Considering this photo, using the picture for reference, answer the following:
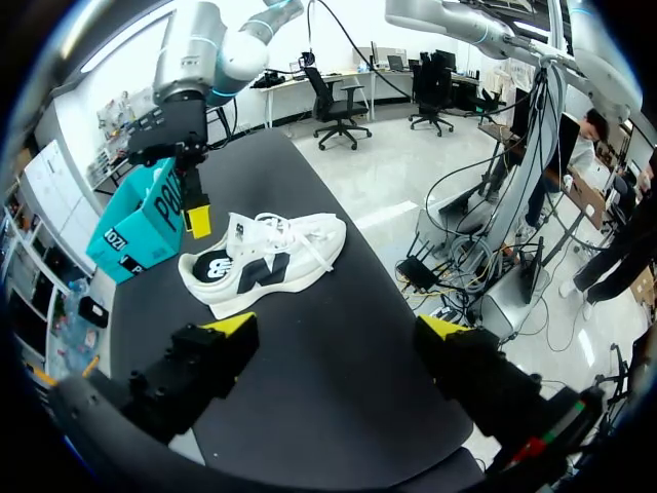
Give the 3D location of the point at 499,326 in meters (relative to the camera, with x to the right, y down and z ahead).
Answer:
(0.701, 0.353, 0.656)

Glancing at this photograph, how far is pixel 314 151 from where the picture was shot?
221.7 cm

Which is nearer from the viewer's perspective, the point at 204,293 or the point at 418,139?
the point at 204,293

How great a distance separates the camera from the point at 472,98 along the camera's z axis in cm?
274.7

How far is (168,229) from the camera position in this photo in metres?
0.42

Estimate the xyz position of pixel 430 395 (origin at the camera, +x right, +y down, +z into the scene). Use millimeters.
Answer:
(136, 213, 220)

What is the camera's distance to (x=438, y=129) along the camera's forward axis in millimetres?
2275

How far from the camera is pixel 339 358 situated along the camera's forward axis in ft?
0.90

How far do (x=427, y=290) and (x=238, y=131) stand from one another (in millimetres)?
3197

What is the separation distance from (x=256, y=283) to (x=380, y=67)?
11.443ft

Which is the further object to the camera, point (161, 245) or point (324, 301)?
point (161, 245)

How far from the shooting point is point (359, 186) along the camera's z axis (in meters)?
1.73

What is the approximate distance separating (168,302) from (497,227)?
1.13 metres

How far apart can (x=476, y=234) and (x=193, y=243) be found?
3.635 ft

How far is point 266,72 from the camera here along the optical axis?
6.272ft

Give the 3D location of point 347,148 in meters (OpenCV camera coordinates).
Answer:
(0.163, -1.009, 2.184)

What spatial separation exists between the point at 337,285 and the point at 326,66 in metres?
3.27

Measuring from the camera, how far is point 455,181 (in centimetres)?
168.9

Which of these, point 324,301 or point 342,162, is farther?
point 342,162

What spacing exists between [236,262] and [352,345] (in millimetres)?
202

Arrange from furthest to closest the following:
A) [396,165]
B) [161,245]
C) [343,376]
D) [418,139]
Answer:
[418,139] > [396,165] > [161,245] > [343,376]

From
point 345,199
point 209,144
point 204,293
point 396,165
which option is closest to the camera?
point 204,293

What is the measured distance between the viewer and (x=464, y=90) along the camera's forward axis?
267.5cm
